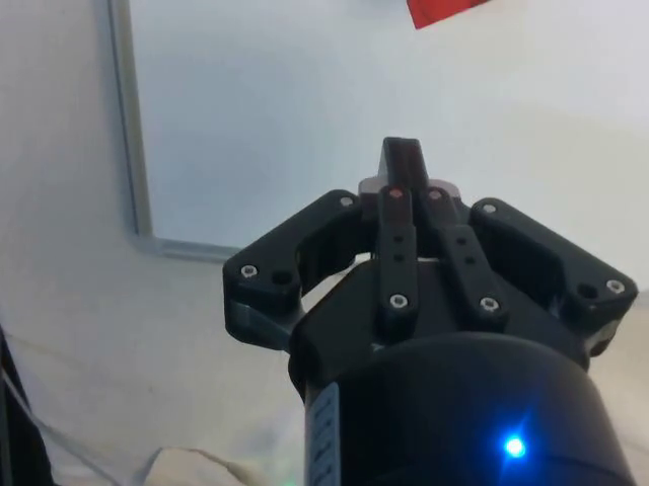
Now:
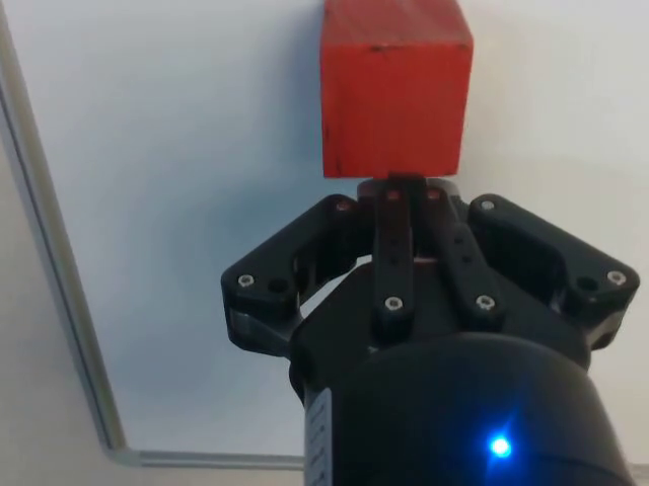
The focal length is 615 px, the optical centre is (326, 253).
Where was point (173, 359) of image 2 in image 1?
[207, 137]
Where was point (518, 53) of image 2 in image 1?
out of view
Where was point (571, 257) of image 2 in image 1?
moved
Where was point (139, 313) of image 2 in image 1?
[179, 77]
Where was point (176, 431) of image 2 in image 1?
[199, 223]
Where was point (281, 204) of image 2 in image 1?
out of view
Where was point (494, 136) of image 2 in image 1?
out of view
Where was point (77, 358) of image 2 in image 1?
[110, 129]
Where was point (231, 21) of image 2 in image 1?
out of view
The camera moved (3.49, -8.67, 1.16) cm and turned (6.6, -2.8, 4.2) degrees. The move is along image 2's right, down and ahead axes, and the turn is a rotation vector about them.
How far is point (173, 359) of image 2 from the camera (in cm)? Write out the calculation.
Same point in image 1: (207, 137)
Lens distortion: small
Without the rotation = (207, 137) rotated by (-6.6, 2.8, -4.2) degrees = (234, 217)
Parallax in y = 217 − 359 = -142 px
Pixels from centre = 217 − 253 = -36 px
Depth = (focal length × move down − pixels from centre × move ahead) ÷ parallax = (615 × (-8.67) − (-36) × 1.16) ÷ (-142) = (-5332.05 − (-41.76)) ÷ (-142) = -5290.29 ÷ (-142) = 37.3 cm
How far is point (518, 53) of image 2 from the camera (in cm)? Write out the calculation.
Same point in image 1: out of view, so can't triangulate
Estimated depth ≈ 25.0 cm
